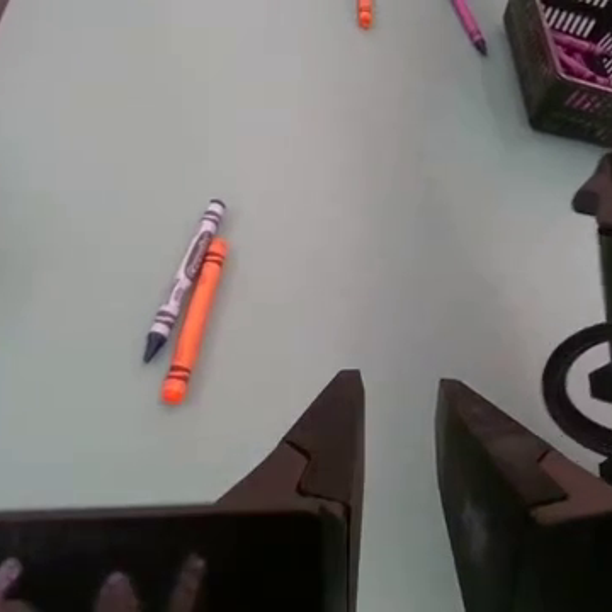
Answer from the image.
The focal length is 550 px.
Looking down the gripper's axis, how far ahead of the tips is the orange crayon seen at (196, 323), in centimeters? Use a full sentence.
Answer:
The approach-axis offset between the TCP and the orange crayon seen at (196, 323) is 12.9 cm.
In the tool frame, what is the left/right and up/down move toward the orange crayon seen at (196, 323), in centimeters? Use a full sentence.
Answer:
The sideways and vertical offset from the gripper's axis to the orange crayon seen at (196, 323) is 8.0 cm left and 3.5 cm down.
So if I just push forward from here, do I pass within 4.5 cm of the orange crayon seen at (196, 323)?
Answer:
Nope
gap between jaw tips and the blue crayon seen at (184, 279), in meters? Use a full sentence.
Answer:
Right now, the blue crayon seen at (184, 279) is 0.171 m from the gripper tips.
